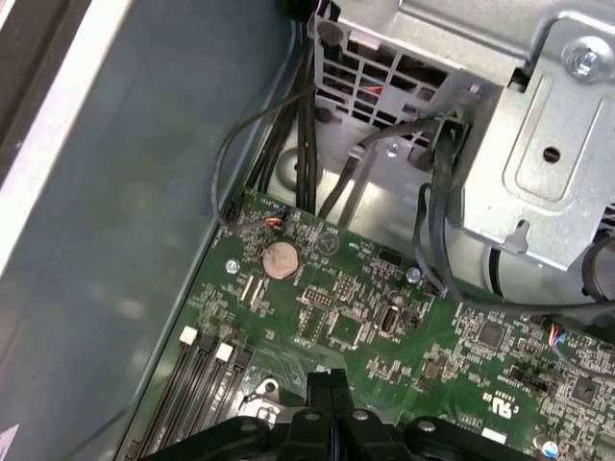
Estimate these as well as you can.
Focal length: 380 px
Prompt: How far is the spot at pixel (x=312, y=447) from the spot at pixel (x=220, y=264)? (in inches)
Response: My estimate is 5.5 in.

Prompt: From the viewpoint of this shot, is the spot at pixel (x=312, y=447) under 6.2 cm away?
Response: No

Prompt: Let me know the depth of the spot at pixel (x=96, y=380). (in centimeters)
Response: It's roughly 15.0 cm from the lens.

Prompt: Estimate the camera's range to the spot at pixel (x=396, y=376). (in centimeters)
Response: It's roughly 20.8 cm from the lens.

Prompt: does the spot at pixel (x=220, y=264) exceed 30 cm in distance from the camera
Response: No

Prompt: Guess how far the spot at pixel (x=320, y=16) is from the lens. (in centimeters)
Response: That's 14.2 cm.

